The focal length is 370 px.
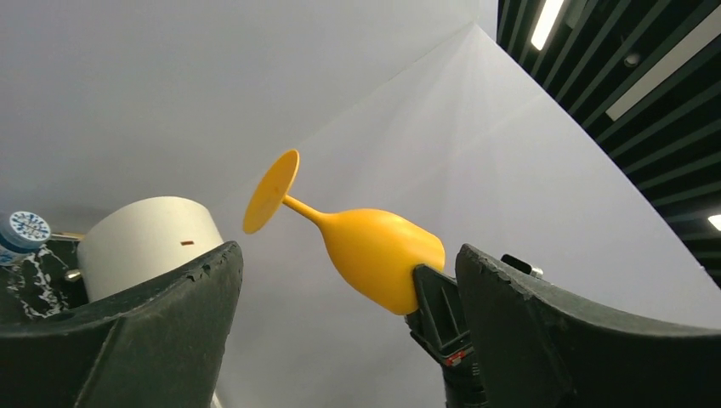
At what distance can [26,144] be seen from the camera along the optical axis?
52.5 cm

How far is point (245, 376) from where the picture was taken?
2.739 feet

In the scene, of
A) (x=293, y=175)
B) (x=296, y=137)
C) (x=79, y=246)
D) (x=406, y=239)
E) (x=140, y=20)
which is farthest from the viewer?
(x=296, y=137)

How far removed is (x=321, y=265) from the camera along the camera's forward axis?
831 mm

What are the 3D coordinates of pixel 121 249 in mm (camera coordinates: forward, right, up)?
(597, -382, -69)

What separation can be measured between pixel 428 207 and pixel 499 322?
0.681 m

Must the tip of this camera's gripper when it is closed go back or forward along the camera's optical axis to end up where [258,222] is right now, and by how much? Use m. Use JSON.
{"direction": "forward", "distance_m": 0.130}

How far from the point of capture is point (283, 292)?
2.771 ft

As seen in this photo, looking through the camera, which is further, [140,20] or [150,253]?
[150,253]

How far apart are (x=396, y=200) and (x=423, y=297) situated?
488 millimetres

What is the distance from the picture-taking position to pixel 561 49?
246.0 cm

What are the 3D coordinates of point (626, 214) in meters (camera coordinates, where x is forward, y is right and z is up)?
(0.665, 0.499, -0.013)

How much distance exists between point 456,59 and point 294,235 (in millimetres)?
544

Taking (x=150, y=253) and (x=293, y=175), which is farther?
(x=150, y=253)

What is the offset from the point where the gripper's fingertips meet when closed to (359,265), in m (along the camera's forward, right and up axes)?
(0.167, 0.007, -0.032)

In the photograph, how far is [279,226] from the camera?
0.878 metres

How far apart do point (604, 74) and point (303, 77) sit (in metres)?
2.342

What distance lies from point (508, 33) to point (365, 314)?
9.440ft

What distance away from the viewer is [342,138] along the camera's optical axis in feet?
2.837

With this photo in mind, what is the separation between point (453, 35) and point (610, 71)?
1987 mm

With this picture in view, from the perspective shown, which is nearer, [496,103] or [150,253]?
[150,253]

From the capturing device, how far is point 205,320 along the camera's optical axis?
0.363 ft

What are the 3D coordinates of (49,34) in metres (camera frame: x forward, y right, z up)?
(0.427, -0.358, 0.204)

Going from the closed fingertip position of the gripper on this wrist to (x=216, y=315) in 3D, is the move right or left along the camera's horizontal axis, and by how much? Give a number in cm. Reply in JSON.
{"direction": "left", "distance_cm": 4.2}

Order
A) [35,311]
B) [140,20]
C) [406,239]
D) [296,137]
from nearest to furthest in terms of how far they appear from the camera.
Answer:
[406,239]
[140,20]
[35,311]
[296,137]

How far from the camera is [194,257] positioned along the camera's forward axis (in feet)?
2.013

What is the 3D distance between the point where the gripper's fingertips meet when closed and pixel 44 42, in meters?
0.509
